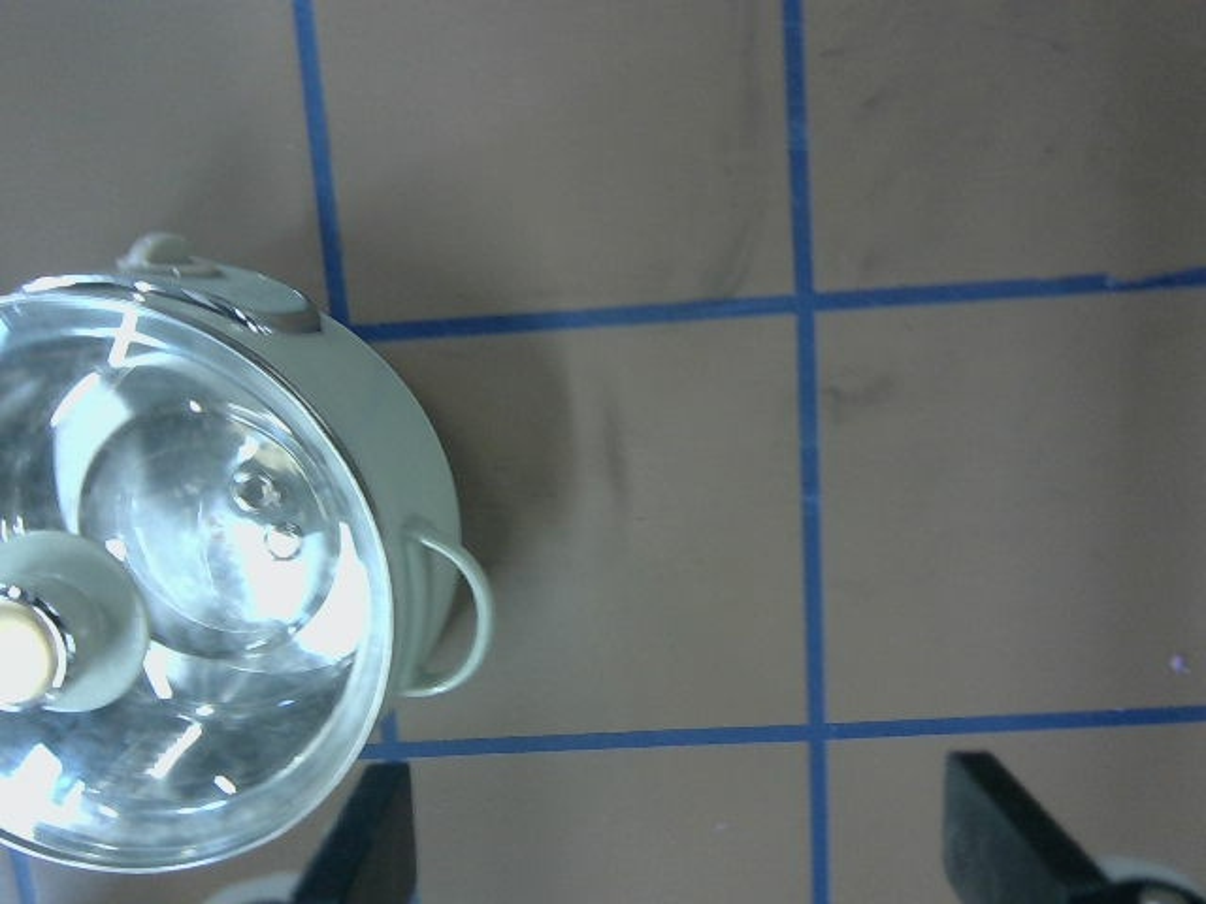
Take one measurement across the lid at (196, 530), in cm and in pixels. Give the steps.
Actual size ≈ 22.8 cm
Edges: (196, 321), (196, 863)
Size in the image = 863 - 321 = 542 px
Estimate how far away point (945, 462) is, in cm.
46.7
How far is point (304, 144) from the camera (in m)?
0.448
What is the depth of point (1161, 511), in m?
0.468
